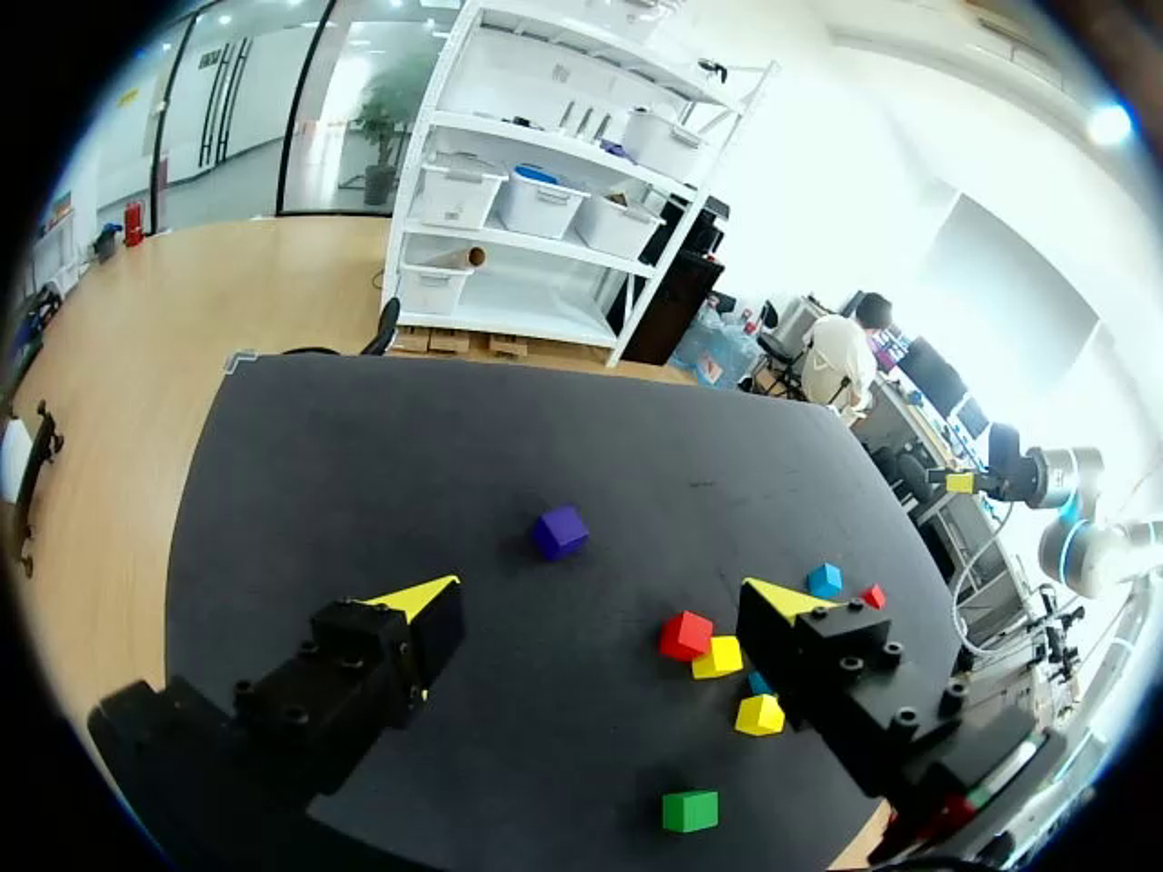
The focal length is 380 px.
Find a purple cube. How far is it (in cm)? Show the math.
Pixel: (558, 531)
Edge pixels: (536, 544), (581, 521)
Span in the image = sqrt((581 - 536)^2 + (544 - 521)^2) = 51 px
Real span: about 4.1 cm
Distance from the camera = focal length * real span / span in the image = 380 * 4.1 / 51 = 30.5 cm
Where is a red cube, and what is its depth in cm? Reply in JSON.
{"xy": [687, 631], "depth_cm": 26.9}
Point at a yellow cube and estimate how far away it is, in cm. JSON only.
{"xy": [720, 662], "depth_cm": 25.8}
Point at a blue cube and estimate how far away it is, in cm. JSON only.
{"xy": [825, 582], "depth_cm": 37.4}
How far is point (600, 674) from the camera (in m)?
0.25
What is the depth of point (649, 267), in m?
1.57
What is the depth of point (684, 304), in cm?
188.3
